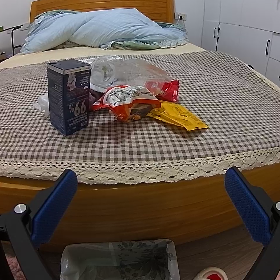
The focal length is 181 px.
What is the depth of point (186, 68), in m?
0.792
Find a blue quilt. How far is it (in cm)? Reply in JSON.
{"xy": [105, 32], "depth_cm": 120.0}
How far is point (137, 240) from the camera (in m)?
0.377
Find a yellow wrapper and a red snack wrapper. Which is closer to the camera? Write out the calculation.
Yellow wrapper: pixel (177, 117), depth ~ 37.7 cm
Red snack wrapper: pixel (130, 101), depth ~ 33.7 cm
Comparison: 33.7 < 37.7
Closer to the camera: red snack wrapper
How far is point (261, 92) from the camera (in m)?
0.545
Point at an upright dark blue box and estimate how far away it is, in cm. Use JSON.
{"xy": [69, 96], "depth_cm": 28.7}
